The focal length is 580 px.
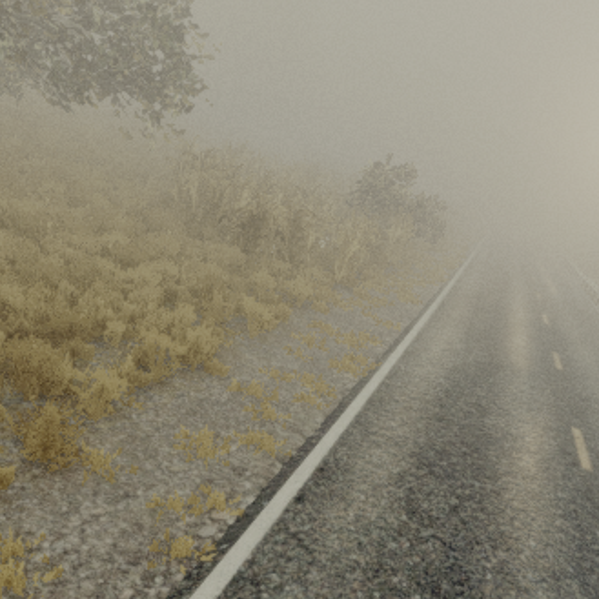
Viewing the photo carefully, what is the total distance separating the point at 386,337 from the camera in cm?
1261

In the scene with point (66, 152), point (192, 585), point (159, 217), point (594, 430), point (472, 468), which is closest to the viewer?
point (192, 585)

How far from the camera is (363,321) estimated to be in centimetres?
1336

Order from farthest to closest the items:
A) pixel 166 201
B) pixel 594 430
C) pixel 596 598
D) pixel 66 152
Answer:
pixel 66 152, pixel 166 201, pixel 594 430, pixel 596 598

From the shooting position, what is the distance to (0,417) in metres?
6.02

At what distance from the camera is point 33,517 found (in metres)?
4.89

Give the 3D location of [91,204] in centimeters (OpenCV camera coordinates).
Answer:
(-467, -205, 1492)

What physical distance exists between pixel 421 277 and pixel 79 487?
1689cm

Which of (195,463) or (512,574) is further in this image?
(195,463)

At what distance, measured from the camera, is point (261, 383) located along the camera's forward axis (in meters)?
8.57

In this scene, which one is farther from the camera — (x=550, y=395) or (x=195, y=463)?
(x=550, y=395)

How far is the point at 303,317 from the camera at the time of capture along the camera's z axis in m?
12.2

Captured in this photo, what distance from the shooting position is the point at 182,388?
25.4 feet

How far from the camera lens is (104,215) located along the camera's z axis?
1319 centimetres

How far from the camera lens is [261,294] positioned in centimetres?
1217

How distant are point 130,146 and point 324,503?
24.1 metres

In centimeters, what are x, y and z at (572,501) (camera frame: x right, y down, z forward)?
(366, 270, 706)

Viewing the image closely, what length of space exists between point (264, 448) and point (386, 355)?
16.1 ft

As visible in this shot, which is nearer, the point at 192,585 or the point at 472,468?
the point at 192,585

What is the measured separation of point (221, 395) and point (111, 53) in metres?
12.4

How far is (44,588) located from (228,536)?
1462mm
